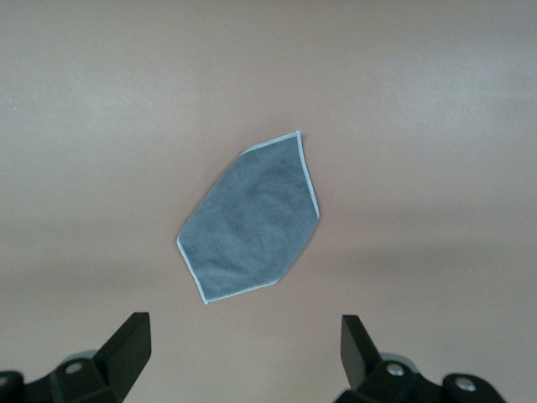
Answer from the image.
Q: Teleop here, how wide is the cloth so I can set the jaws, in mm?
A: 245
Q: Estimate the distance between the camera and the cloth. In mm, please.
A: 545
